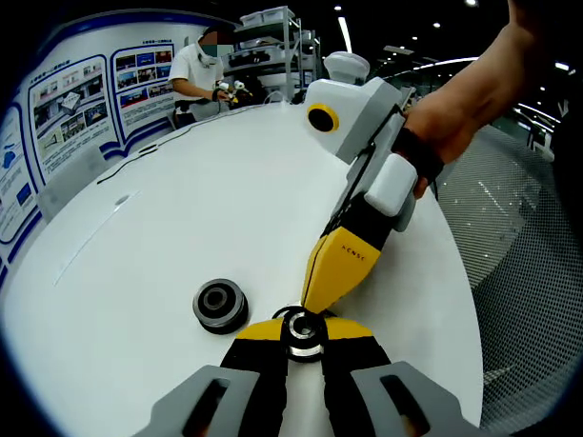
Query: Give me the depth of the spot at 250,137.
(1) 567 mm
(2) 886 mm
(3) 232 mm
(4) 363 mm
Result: 1
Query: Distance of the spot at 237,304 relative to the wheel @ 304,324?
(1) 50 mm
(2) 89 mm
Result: 1
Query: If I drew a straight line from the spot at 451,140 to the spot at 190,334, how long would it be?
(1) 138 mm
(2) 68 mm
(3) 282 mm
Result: 3
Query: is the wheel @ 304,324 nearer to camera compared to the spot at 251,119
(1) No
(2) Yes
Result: 2
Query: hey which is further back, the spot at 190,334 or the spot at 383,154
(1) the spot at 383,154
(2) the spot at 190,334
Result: 2
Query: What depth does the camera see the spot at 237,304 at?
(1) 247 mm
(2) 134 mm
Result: 2
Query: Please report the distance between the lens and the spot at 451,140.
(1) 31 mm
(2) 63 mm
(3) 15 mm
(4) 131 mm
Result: 4
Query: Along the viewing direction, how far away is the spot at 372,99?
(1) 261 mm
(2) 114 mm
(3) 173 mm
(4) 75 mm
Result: 2
